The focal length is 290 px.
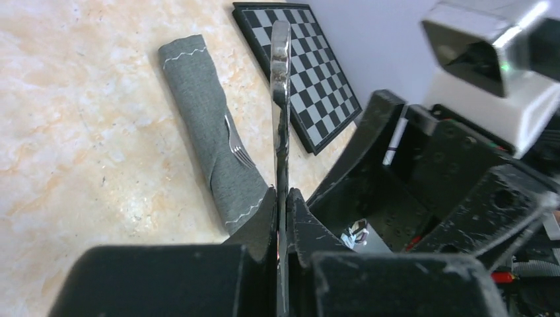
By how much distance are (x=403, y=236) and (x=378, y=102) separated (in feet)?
0.278

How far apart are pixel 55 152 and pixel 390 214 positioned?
11.93 inches

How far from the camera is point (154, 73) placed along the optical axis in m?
0.373

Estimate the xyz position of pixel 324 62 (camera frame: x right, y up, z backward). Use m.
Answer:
(0.098, 0.237, -0.703)

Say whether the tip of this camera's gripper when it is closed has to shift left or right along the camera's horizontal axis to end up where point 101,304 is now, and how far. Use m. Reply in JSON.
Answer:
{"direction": "left", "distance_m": 0.019}

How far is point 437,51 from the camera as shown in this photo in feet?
0.468

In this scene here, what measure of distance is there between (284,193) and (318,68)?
0.594 metres

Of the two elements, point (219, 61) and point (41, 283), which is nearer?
point (41, 283)

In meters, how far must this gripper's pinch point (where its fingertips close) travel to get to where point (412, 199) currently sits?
0.079

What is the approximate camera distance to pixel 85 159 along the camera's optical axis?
28.7 centimetres

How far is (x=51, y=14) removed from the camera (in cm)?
30.3

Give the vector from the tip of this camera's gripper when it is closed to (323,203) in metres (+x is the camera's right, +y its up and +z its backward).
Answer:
(0.025, -0.010, -0.034)

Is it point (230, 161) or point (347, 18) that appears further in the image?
point (347, 18)

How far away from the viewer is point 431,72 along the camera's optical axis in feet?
2.256

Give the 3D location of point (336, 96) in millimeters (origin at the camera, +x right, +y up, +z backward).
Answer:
(126, 151, -695)

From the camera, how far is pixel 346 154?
18.4 centimetres

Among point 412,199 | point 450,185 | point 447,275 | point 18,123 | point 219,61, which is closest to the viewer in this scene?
point 447,275

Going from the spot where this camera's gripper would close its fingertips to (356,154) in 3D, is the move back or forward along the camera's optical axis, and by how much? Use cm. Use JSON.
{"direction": "forward", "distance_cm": 2.8}

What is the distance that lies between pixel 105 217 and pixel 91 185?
35mm

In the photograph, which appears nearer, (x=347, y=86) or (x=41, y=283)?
(x=41, y=283)

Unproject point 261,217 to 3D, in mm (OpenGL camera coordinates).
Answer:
(-8, -21, -102)

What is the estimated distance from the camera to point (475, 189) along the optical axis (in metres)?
0.124

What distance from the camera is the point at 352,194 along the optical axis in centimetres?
19.0

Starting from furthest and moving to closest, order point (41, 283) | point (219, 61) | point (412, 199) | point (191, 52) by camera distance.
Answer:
1. point (219, 61)
2. point (191, 52)
3. point (41, 283)
4. point (412, 199)

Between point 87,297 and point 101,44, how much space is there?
0.389 m

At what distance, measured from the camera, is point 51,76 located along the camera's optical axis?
0.285m

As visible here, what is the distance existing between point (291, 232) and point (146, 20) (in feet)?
1.353
